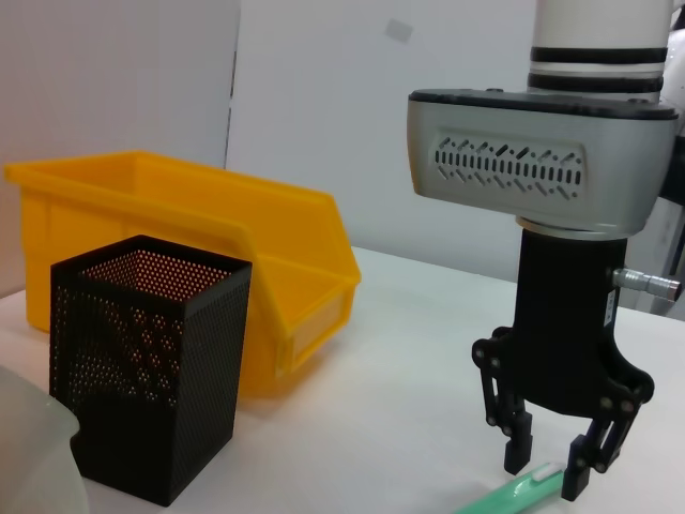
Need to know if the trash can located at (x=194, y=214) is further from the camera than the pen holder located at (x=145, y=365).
yes
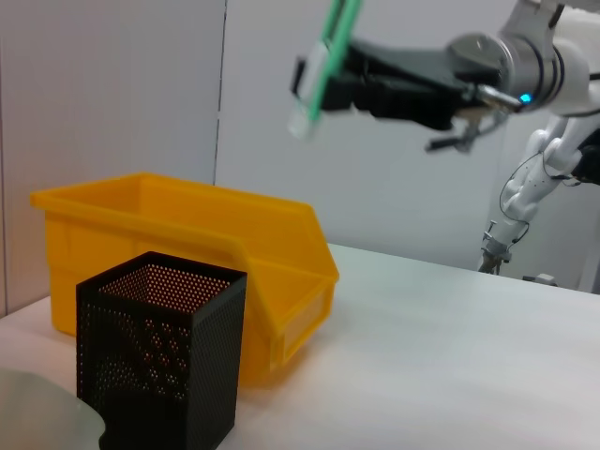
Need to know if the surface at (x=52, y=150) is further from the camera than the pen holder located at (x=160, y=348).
yes
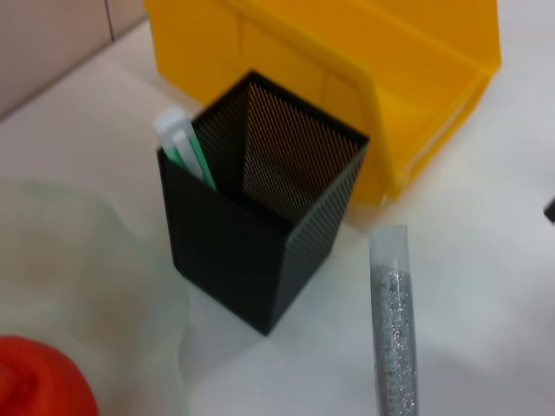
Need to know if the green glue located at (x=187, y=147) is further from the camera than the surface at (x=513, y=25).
no
